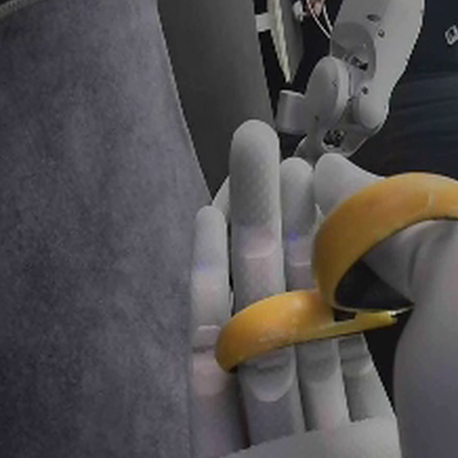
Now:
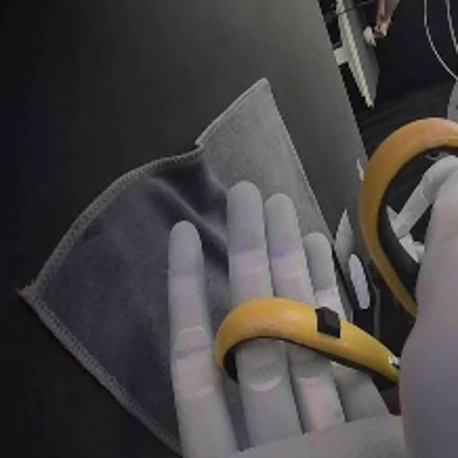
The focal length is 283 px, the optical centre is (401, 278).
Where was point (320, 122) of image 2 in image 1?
[216, 56]
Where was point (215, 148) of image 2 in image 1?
[48, 12]
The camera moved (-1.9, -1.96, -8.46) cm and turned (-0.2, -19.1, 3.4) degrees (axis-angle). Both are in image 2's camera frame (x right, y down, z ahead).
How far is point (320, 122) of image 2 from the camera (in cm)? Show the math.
Same point in image 1: (216, 56)
Lens distortion: too large to triangulate
Depth by eye ≈ 45.1 cm
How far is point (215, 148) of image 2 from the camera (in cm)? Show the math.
Same point in image 1: (48, 12)
Lens distortion: too large to triangulate
Depth by eye ≈ 19.6 cm
